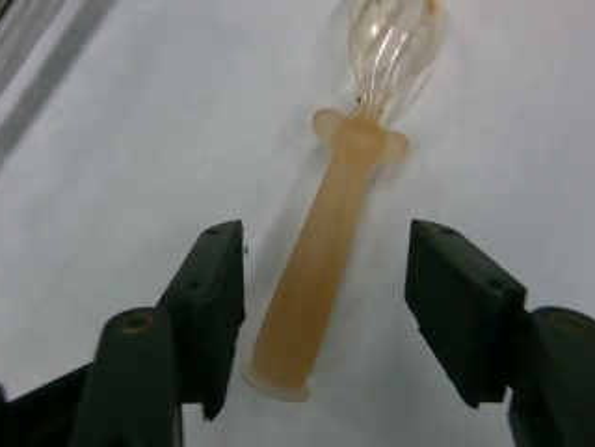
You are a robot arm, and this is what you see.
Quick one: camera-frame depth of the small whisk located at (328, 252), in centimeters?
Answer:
11.5
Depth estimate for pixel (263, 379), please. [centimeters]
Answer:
11.8
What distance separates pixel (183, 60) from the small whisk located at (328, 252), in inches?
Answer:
2.9
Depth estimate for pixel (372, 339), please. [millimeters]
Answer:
122
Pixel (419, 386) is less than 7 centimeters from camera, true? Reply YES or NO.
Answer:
NO
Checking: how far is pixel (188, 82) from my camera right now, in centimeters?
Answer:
12.5
